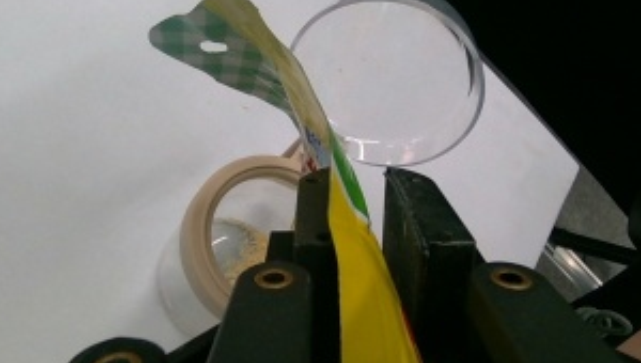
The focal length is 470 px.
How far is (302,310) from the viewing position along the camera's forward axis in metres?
0.068

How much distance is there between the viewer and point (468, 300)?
7.7cm

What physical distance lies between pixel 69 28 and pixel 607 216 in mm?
1664

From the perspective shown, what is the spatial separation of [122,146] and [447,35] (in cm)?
20.3

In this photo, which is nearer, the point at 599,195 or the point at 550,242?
the point at 550,242

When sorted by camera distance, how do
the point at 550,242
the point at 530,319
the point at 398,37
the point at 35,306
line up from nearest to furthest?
1. the point at 530,319
2. the point at 398,37
3. the point at 35,306
4. the point at 550,242

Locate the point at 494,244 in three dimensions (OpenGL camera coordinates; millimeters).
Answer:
(145, -53, -384)

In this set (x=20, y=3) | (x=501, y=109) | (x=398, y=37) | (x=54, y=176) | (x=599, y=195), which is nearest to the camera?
(x=398, y=37)

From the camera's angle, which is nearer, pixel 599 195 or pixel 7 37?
pixel 7 37

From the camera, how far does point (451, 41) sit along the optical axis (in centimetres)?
17.1

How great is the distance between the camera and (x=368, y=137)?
21.1 cm

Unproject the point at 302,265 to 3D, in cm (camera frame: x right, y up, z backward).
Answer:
(-0.3, -1.5, -8.2)

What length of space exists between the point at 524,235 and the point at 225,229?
0.864ft

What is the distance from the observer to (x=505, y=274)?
3.01 inches

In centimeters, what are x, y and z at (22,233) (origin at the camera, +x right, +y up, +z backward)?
(-15.7, -2.8, -24.0)

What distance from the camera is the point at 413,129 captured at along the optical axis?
0.202 meters

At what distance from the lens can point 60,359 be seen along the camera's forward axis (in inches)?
8.91

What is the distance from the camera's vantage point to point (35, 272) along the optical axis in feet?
0.775

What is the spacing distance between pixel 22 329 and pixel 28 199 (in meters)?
0.069

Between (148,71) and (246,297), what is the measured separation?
0.901ft

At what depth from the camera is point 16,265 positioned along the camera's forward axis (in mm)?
233

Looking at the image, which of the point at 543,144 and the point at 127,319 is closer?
the point at 127,319

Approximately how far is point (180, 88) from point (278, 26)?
4.09 inches
